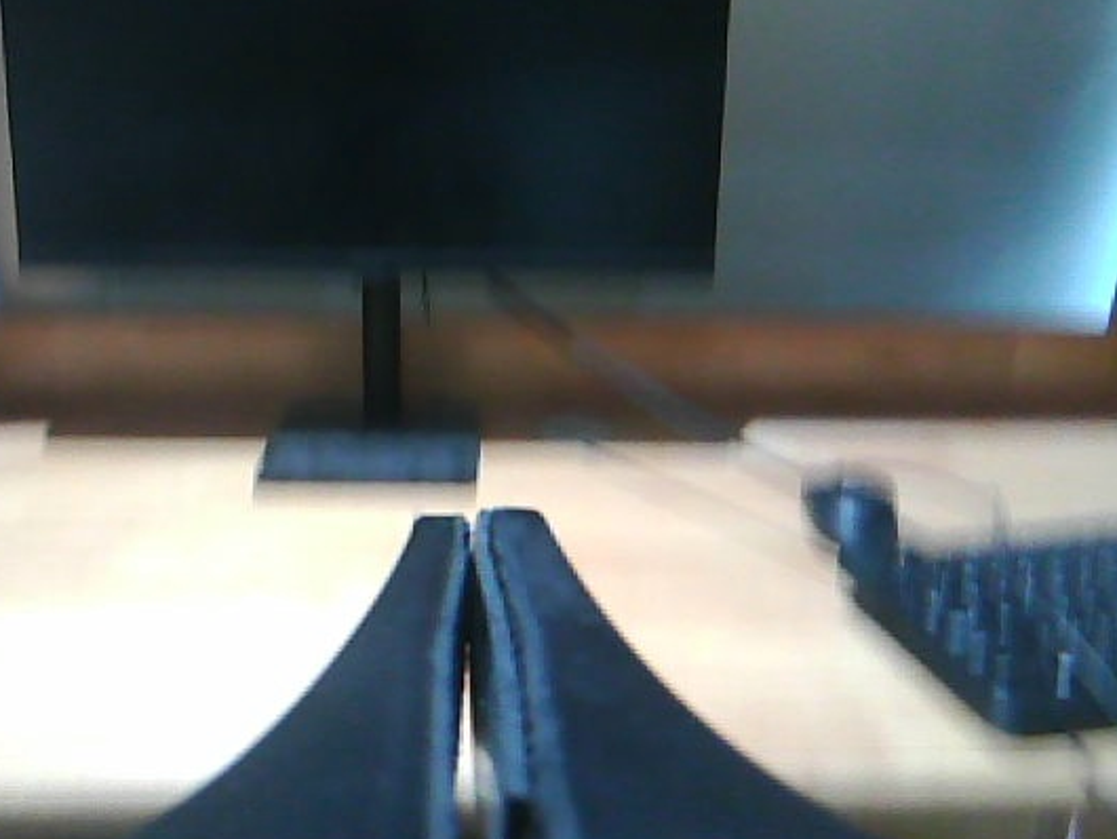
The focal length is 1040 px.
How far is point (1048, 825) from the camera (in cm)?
52.8
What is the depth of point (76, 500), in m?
0.774
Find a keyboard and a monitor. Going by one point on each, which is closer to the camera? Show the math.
Keyboard: at (1014, 625), depth ~ 57.7 cm
Monitor: at (361, 55), depth ~ 81.1 cm
Depths: 57.7 < 81.1
Answer: keyboard
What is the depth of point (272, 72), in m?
0.810
